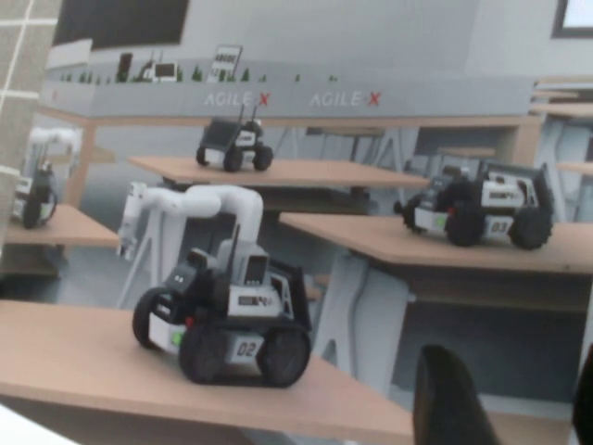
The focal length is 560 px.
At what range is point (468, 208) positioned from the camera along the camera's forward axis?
13.5 cm

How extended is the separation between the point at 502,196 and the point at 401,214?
0.081 ft

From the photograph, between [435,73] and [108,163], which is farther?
[108,163]

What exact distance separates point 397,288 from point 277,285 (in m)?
0.035

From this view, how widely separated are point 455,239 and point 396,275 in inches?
0.68

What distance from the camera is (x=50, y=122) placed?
218mm

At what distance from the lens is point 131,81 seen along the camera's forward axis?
7.84 inches

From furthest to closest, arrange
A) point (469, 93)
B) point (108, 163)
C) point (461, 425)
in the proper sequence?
1. point (108, 163)
2. point (469, 93)
3. point (461, 425)

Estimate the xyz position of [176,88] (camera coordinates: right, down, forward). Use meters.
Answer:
(-0.039, -0.049, 0.188)

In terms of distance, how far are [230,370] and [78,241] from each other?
0.075m

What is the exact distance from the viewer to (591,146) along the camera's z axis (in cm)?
12.3

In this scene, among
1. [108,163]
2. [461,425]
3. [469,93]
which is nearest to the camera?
[461,425]

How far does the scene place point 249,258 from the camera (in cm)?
16.4

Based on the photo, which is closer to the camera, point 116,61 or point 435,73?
point 435,73

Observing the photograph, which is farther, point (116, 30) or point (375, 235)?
point (116, 30)

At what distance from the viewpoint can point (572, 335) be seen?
121 mm

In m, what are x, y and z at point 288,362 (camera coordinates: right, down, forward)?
(-0.002, 0.035, 0.154)

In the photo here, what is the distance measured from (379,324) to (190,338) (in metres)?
0.059

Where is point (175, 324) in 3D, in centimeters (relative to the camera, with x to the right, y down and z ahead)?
(-3.6, 2.7, 17.2)

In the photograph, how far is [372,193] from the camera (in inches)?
5.84

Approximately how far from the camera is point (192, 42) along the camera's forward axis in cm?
18.7

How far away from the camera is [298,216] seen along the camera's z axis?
15.8cm
